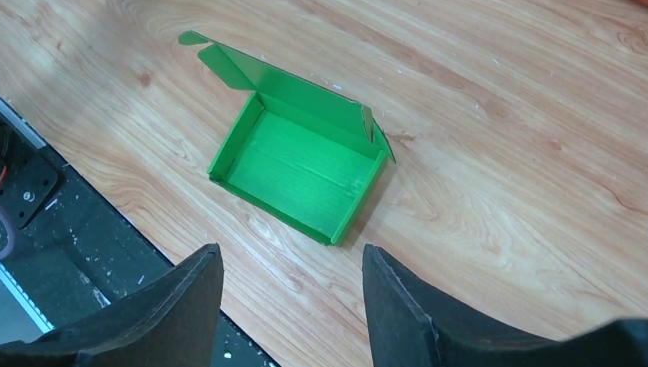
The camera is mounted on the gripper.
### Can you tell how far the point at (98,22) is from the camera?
Around 45.8 centimetres.

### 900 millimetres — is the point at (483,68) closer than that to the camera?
Yep

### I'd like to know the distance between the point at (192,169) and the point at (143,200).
roughly 5.6 centimetres

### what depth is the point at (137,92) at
42.3 centimetres from the camera.

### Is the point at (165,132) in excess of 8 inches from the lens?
Yep

